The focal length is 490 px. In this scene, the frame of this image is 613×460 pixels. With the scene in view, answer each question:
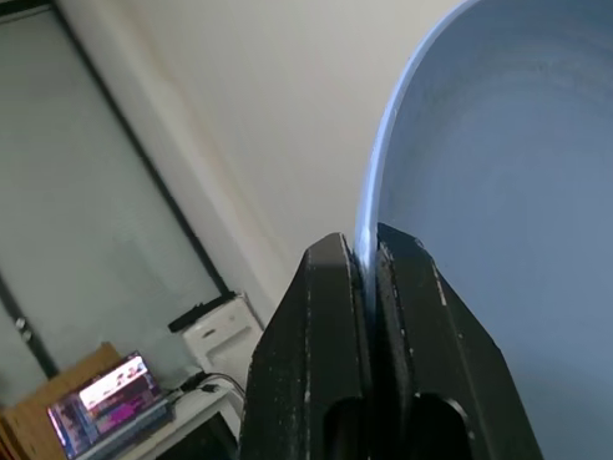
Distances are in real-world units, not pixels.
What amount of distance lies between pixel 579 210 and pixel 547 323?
0.134ft

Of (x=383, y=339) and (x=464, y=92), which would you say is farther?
(x=464, y=92)

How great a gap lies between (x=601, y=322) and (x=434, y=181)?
0.066 meters

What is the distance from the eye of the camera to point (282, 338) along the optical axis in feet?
0.226

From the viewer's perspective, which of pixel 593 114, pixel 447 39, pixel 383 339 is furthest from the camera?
pixel 593 114

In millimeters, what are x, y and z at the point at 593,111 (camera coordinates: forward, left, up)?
(158, -94, 39)

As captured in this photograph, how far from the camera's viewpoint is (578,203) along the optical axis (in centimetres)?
14.8

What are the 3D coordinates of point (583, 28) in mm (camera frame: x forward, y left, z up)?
(150, -87, 63)

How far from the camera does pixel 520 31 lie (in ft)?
0.450

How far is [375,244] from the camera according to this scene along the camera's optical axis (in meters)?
0.083

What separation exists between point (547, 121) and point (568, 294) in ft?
0.172

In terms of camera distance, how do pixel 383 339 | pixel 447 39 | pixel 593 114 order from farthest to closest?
pixel 593 114 > pixel 447 39 > pixel 383 339

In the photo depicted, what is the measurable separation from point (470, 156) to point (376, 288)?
0.217ft

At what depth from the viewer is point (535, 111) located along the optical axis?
145mm

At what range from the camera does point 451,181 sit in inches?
4.92

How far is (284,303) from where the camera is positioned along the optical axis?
0.075 meters

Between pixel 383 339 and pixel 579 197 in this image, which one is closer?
pixel 383 339

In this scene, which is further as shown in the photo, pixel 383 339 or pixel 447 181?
pixel 447 181

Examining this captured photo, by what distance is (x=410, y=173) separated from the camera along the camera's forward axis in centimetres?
11.6

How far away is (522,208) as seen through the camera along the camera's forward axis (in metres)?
0.135

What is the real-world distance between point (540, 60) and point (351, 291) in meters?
0.113

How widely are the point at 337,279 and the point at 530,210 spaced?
8.6 cm

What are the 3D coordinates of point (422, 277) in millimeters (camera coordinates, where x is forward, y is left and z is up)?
(74, -17, -7)
